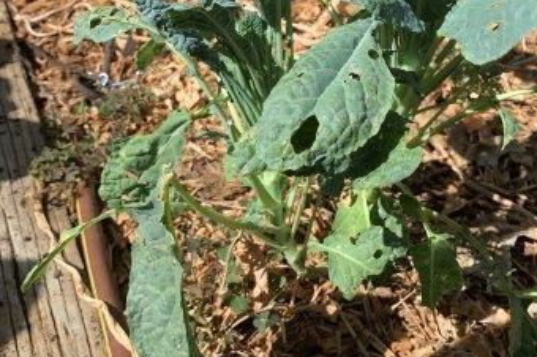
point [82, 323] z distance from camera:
1.50 m
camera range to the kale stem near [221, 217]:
1.32 m
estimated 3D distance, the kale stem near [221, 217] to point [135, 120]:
0.50 m
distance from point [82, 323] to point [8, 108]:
0.41 m
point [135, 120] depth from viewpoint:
1.79 m
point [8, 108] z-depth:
1.81 m
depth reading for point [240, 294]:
1.49 m
